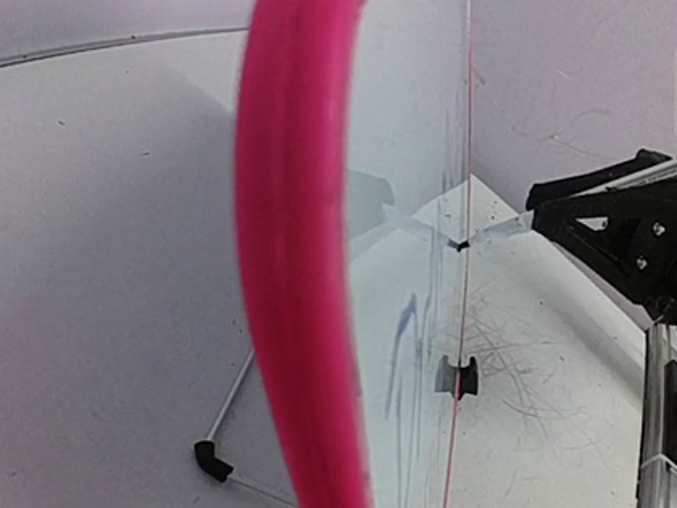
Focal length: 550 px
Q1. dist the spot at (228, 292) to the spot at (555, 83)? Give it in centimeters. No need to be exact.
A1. About 54 centimeters.

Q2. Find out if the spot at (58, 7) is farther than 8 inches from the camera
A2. Yes.

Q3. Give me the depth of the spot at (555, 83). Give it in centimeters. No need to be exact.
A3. About 69 centimeters.

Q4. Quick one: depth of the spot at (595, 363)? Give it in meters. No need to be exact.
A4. About 0.56 meters.

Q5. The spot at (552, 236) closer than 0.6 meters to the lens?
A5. Yes.

